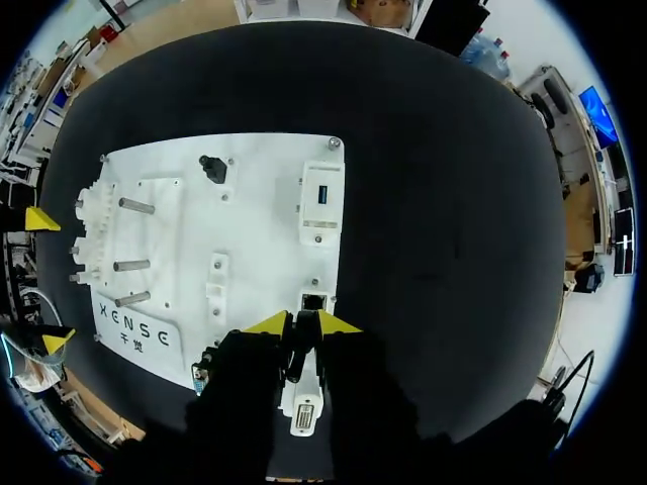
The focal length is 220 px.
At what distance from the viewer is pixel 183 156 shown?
0.17 meters

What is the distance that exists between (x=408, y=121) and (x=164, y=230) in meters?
0.25

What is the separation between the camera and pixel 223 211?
163 millimetres

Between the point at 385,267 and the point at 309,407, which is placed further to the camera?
the point at 385,267

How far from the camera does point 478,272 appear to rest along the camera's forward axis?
171 millimetres

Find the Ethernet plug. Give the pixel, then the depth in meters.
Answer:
[301,342], 0.092 meters

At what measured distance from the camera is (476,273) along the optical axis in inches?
6.75

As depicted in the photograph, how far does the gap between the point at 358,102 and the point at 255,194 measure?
134mm

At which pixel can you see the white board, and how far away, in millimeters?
[252, 192], 164 millimeters

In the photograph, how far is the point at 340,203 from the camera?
0.14 metres

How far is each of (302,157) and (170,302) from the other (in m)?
0.17

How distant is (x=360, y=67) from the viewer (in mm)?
179

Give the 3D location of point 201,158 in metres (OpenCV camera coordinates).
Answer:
(-0.071, -0.050, 0.117)

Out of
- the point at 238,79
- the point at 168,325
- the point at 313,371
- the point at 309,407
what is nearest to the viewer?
the point at 309,407

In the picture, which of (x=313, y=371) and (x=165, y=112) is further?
(x=165, y=112)

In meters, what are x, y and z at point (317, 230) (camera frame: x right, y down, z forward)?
(0.004, -0.004, 0.144)

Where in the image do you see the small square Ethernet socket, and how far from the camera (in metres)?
(314, 301), 0.143 metres

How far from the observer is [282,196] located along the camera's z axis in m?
0.16

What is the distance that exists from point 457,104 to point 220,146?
0.27 m

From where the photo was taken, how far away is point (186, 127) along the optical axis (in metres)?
0.17
